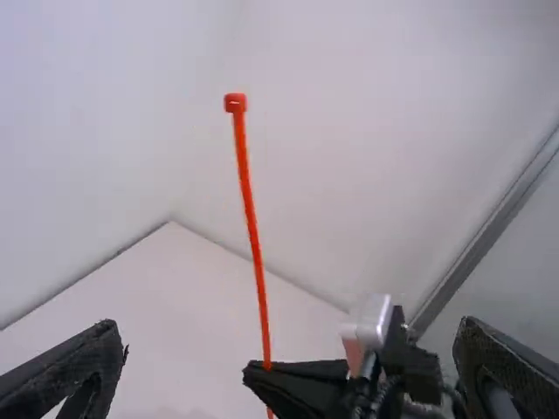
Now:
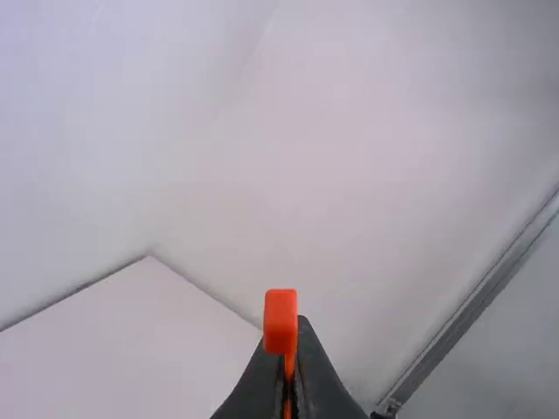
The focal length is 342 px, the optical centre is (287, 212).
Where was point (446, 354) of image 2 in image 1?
[457, 289]
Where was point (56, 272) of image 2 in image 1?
[92, 239]
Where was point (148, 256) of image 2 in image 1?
[170, 221]
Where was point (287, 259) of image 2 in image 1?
[302, 212]
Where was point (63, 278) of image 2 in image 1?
[98, 244]
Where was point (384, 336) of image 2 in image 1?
[398, 277]
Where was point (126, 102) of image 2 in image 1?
[137, 71]
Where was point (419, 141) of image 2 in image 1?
[424, 85]
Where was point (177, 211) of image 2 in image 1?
[192, 175]
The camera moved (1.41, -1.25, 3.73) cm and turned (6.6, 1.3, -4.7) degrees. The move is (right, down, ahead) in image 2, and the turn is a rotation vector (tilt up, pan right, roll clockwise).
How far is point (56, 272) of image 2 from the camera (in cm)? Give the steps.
Match in image 1: (92, 239)
Lens distortion: small
Corrected for the turn = (92, 239) rotated by (-6.6, -1.3, 4.7) degrees = (76, 263)
Disparity in x = 76 - 56 = 20 px
Pixels from centre = 76 - 287 = -211 px
Depth = (focal length * move right - pixels from centre * move ahead) / disparity = (342 * 1.41 - (-211) * 3.73) / 20 = (482.22 - (-787.03)) / 20 = 1269.25 / 20 = 63.5 cm
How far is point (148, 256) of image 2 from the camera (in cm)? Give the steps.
Match in image 1: (170, 221)
Lens distortion: small
Corrected for the turn = (170, 221) rotated by (-6.6, -1.3, 4.7) degrees = (158, 251)
Disparity in x = 158 - 148 = 10 px
Pixels from centre = 158 - 287 = -129 px
Depth = (focal length * move right - pixels from centre * move ahead) / disparity = (342 * 1.41 - (-129) * 3.73) / 10 = (482.22 - (-481.17)) / 10 = 963.39 / 10 = 96.3 cm
